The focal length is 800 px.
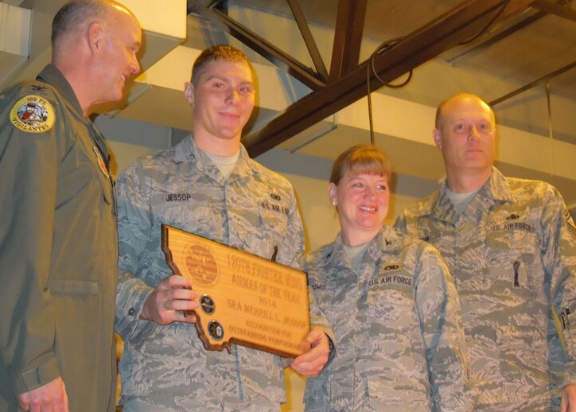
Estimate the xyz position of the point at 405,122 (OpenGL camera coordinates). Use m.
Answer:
(0.89, 0.64, -6.09)

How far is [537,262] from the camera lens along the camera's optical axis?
278 cm

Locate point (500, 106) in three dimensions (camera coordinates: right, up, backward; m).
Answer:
(2.02, 0.95, -7.62)

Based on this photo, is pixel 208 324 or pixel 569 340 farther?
pixel 569 340

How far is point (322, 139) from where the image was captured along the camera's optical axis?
19.8 feet

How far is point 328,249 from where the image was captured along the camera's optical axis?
2.69 metres

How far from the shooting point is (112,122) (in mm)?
5899

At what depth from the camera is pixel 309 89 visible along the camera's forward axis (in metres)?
5.74

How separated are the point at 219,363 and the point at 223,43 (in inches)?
173

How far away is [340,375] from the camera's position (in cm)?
239

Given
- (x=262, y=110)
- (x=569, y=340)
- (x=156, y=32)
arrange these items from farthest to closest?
(x=262, y=110) > (x=156, y=32) > (x=569, y=340)

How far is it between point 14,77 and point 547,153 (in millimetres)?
4445

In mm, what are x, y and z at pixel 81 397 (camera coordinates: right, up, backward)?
(-452, -419, -1759)

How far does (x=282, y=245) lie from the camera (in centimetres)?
240

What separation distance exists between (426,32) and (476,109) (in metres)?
1.69

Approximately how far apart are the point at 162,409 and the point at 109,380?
0.19 metres

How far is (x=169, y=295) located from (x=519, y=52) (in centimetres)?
601

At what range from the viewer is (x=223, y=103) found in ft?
7.74

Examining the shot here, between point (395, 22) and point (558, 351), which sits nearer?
point (558, 351)

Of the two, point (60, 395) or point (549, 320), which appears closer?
point (60, 395)

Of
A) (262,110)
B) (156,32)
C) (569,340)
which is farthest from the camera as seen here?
(262,110)

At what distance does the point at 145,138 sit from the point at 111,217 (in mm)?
4114

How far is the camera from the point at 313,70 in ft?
19.5
